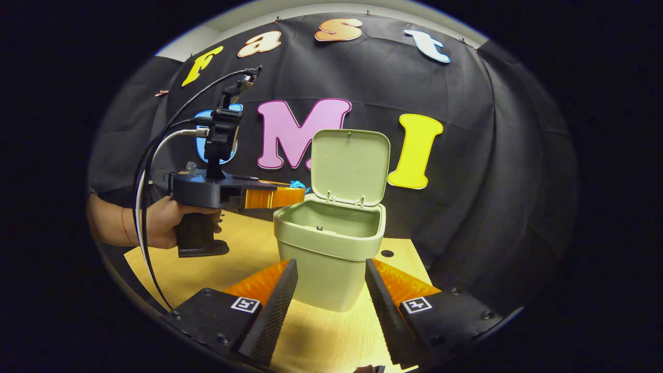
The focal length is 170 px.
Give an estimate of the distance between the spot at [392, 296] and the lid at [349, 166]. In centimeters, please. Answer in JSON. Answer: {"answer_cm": 35.0}
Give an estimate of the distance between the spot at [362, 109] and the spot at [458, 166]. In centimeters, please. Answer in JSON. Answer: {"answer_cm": 44.0}
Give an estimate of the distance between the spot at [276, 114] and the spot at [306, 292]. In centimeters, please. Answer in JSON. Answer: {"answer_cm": 64.8}
